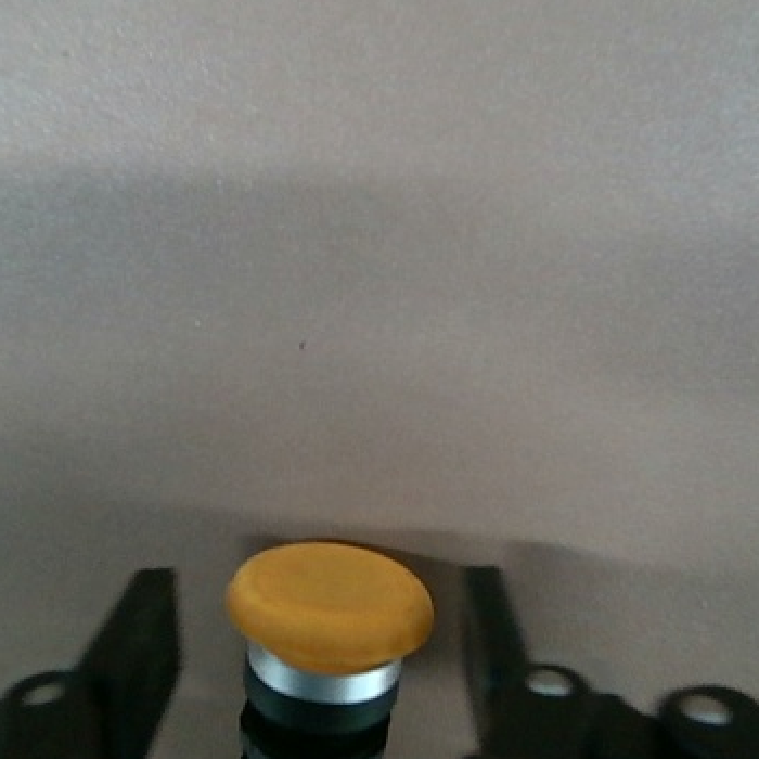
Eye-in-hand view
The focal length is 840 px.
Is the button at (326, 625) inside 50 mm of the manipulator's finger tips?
yes
